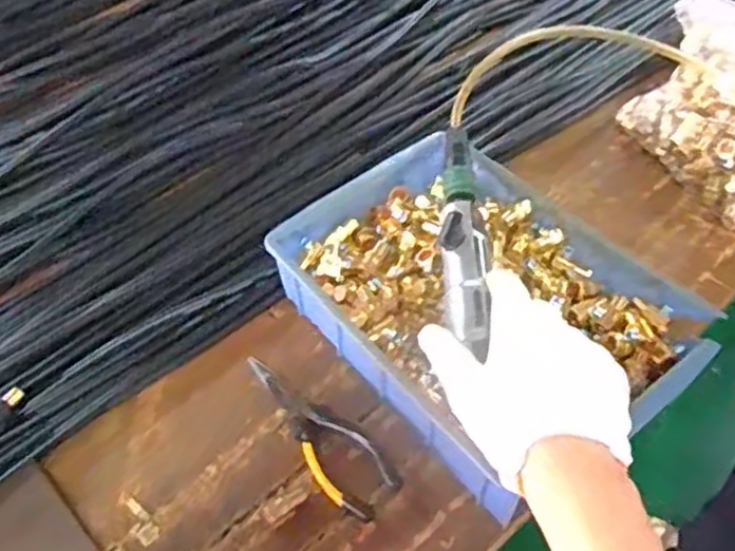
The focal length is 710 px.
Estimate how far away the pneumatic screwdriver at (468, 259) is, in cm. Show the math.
Edges: (455, 127), (477, 359)
Actual size across the line of sight ~ 18.0 cm
Size in the image = sqrt((477 - 455)**2 + (359 - 127)**2) = 233 px
Distance = focal length * actual size / size in the image = 710 * 18.0 / 233 = 54.8 cm
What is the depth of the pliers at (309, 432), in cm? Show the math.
Edges: (247, 358), (378, 499)
Actual size across the line of sight ~ 15.1 cm
Size in the image = sqrt((378 - 247)**2 + (499 - 358)**2) = 192 px
Distance = focal length * actual size / size in the image = 710 * 15.1 / 192 = 55.8 cm
